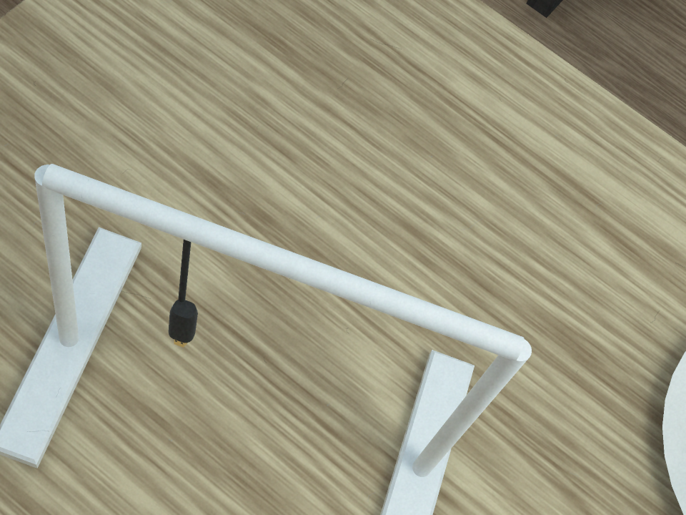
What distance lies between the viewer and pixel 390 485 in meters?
0.69

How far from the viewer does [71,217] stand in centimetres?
74.4

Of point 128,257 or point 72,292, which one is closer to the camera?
point 72,292

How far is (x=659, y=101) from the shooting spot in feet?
6.63

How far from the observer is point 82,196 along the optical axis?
20.20 inches

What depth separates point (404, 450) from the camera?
2.289 feet

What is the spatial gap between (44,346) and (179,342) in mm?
116

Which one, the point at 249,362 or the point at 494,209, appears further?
the point at 494,209

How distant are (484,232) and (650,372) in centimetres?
15.0

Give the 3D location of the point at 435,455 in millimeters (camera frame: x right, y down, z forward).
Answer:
(54, 117, 653)

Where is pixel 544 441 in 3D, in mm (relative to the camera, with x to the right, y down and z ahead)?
(133, 121, 729)

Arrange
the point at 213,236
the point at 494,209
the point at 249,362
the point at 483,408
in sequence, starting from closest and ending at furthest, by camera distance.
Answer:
the point at 213,236, the point at 483,408, the point at 249,362, the point at 494,209

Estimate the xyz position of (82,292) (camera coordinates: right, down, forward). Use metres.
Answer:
(-0.166, 0.023, 0.708)

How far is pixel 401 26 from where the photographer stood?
86.4 cm

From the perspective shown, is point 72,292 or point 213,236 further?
point 72,292

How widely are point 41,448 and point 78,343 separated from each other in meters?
0.07

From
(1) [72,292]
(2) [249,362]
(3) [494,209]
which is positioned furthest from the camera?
(3) [494,209]

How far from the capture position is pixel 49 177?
51.2 cm

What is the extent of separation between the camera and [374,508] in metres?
0.69

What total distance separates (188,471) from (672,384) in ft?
1.06

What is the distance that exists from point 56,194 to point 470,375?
318 millimetres

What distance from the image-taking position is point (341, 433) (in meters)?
0.71

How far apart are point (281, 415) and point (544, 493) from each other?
0.18m
